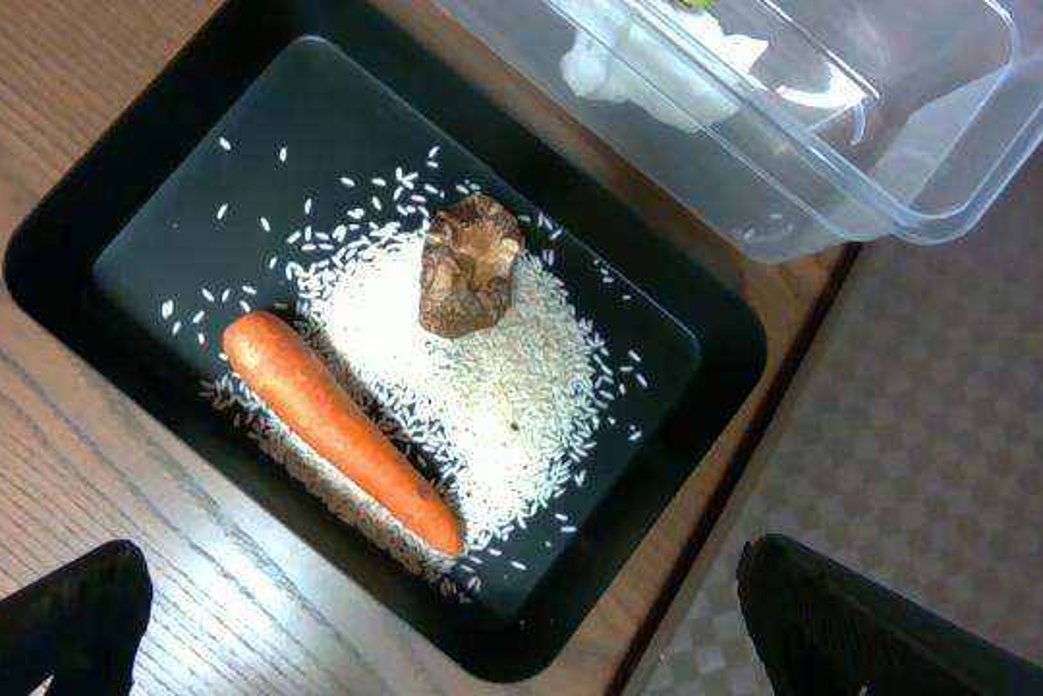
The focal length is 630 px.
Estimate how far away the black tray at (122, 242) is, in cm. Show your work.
Actual size: about 27.2 cm
Edge pixels: (134, 105), (650, 525)
Apparent size = sqrt((650 - 134)^2 + (525 - 105)^2) = 665 px
Depth = focal length * actual size / apparent size = 630 * 27.2 / 665 = 25.8 cm
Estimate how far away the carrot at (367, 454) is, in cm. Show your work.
Actual size: about 13.4 cm
Edge pixels: (234, 321), (461, 548)
Apparent size = sqrt((461 - 234)^2 + (548 - 321)^2) = 321 px
Depth = focal length * actual size / apparent size = 630 * 13.4 / 321 = 26.3 cm
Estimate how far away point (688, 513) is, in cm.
28.8
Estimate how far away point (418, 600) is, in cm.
27.2
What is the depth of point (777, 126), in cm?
21.1
